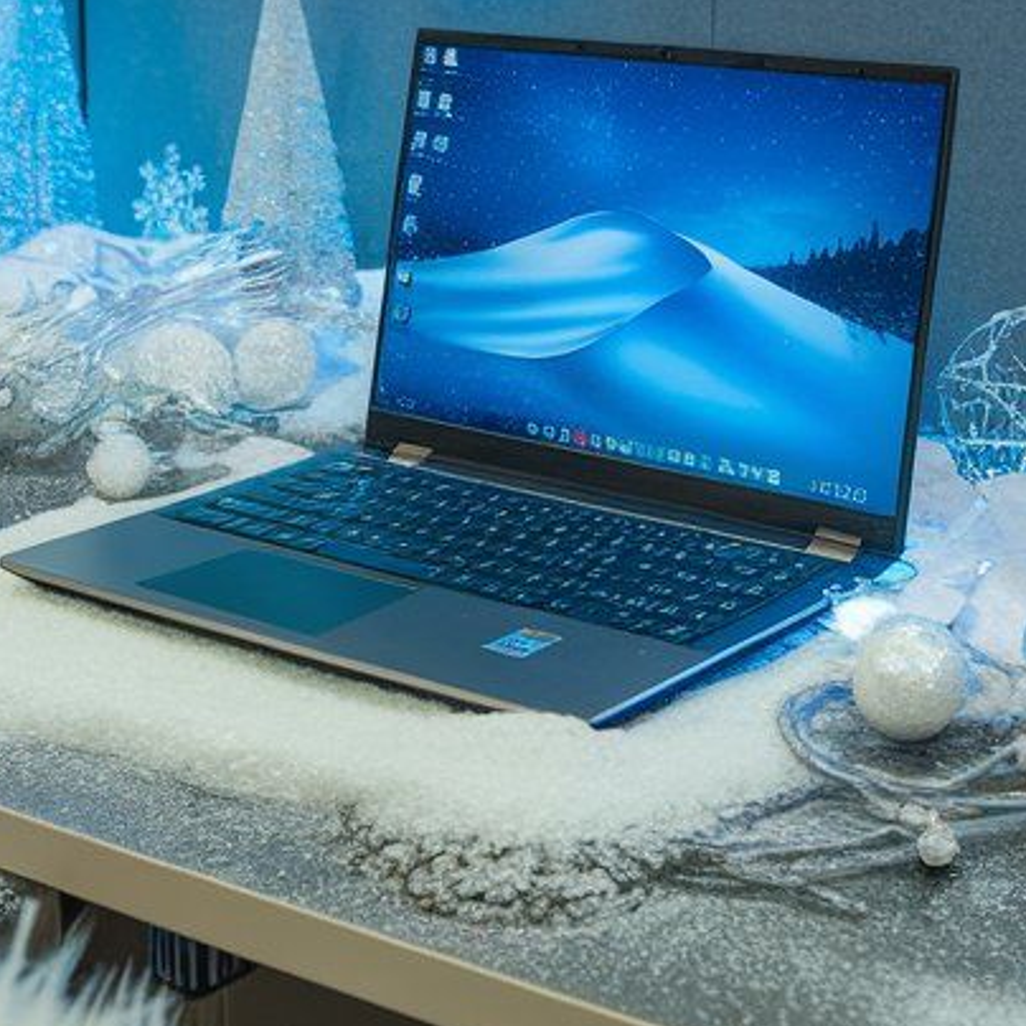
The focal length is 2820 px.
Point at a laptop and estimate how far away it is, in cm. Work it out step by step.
Position in the image: (592, 384)
Opposite edges: (265, 651), (951, 97)
Size in pixels = sqrt((951 - 265)**2 + (651 - 97)**2) = 882 px
Physical size ~ 46.3 cm
Depth = focal length * physical size / size in pixels = 2820 * 46.3 / 882 = 148.0 cm
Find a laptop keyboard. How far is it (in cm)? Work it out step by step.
Position in the image: (509, 544)
Opposite edges: (176, 504), (796, 590)
Size in pixels = sqrt((796 - 176)**2 + (590 - 504)**2) = 626 px
Physical size ~ 31.8 cm
Depth = focal length * physical size / size in pixels = 2820 * 31.8 / 626 = 143.3 cm
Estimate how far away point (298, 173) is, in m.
1.84
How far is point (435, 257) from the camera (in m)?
1.62
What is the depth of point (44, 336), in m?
1.65
